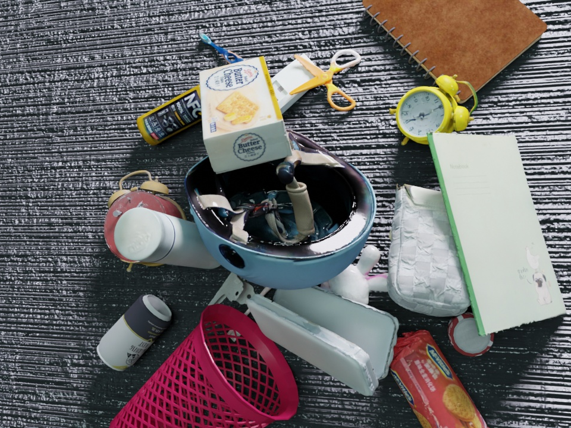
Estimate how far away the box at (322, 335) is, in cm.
75.7
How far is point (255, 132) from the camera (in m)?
0.733
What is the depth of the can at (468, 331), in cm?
70.8
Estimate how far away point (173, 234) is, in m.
0.729
